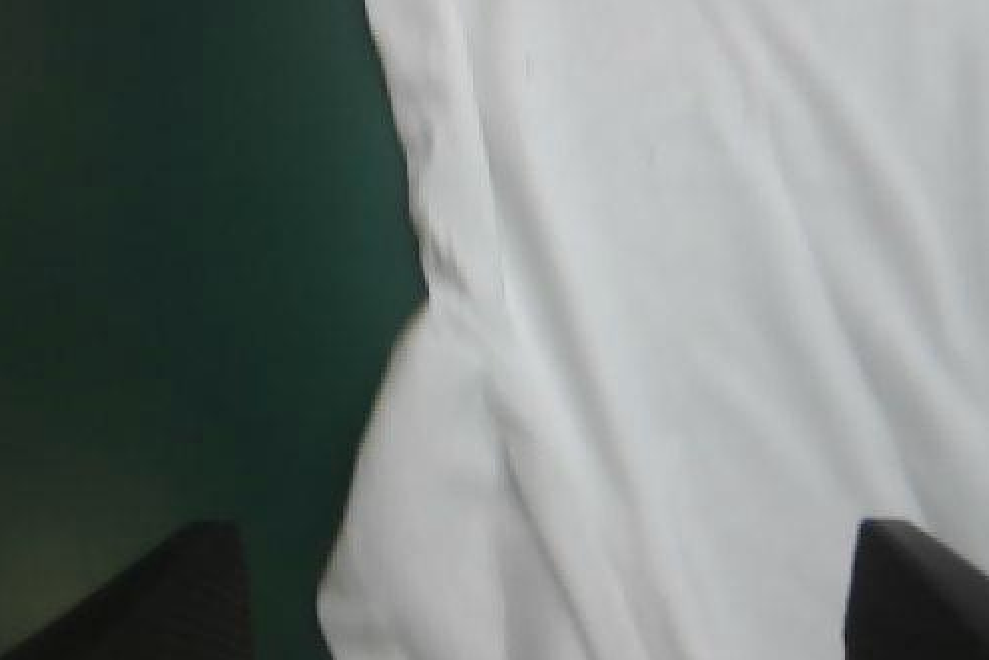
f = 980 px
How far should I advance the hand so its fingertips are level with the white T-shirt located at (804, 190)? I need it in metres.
Approximately 0.236 metres.

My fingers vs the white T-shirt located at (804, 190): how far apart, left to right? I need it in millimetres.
Approximately 90 millimetres to the right.

